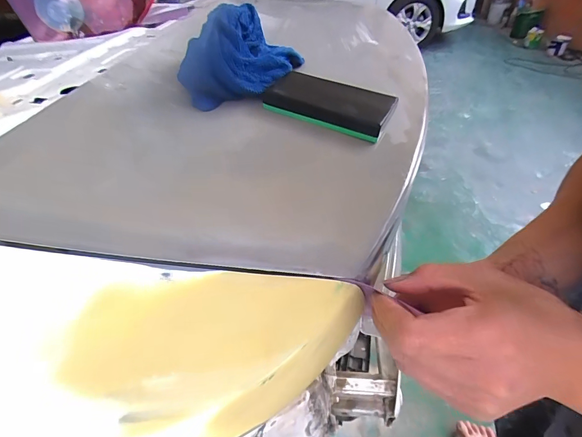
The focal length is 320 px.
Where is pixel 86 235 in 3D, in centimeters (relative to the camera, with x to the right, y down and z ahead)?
(-15.1, 1.3, 23.6)

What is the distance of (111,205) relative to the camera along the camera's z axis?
25.4cm

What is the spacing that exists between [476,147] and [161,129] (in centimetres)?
233.5

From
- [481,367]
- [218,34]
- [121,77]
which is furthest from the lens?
[121,77]

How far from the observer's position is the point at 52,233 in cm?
23.3

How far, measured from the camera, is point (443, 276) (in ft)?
0.740

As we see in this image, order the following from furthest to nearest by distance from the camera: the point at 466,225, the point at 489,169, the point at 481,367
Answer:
the point at 489,169, the point at 466,225, the point at 481,367

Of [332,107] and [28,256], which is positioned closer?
[28,256]

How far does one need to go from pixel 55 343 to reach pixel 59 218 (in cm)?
9.1

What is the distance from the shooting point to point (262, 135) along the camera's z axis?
1.092 ft

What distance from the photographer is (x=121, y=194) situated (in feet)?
0.852

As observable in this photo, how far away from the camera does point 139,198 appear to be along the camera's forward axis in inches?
10.24

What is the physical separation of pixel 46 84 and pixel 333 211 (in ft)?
1.359

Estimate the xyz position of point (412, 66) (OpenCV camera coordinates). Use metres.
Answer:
(0.178, -0.224, 0.483)

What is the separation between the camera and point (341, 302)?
231 mm

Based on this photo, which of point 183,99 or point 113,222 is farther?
point 183,99

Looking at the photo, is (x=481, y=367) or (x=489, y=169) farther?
(x=489, y=169)

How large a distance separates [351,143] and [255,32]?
0.179m

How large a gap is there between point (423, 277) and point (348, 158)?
143 mm

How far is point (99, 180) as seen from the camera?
0.862ft

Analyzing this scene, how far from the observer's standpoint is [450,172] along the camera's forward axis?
75.49 inches

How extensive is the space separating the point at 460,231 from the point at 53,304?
1.746m

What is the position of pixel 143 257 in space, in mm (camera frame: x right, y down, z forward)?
(-108, 29, 233)
